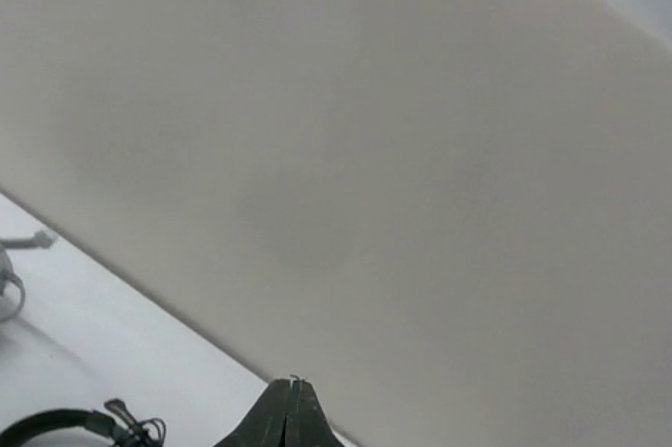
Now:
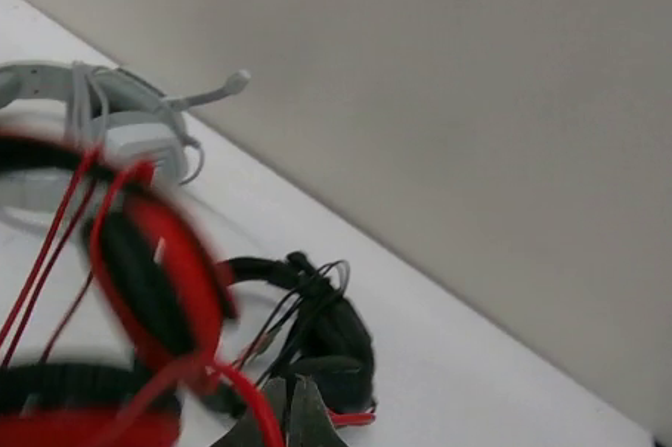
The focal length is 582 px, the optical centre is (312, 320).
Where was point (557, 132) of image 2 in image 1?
[388, 278]
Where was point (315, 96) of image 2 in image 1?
[159, 219]
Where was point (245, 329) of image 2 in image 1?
out of view
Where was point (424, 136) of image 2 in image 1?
[266, 267]
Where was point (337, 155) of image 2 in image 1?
[185, 274]
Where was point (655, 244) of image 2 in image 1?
[485, 384]
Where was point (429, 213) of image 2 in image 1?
[277, 335]
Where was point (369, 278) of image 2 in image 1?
[214, 399]
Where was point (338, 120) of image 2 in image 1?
[184, 243]
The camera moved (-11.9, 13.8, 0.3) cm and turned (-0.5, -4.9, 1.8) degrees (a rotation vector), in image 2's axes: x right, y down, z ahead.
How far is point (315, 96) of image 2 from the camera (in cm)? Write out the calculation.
Same point in image 1: (159, 219)
Lens distortion: small
With the camera's turn undone = (159, 219) rotated by (0.5, 4.9, -1.8) degrees = (208, 220)
Shift in y = 220 - 96 = 124 px
Pixels from centre = 220 - 320 = -100 px
Depth = (focal length · move down - pixels from centre · move ahead) / shift = (582 · 13.8 - (-100) · 0.3) / 124 = (8031.6 - (-30)) / 124 = 8061.6 / 124 = 65.0 cm
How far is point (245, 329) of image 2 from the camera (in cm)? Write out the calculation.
Same point in image 1: out of view, so can't triangulate
Depth by eye ≈ 53.9 cm
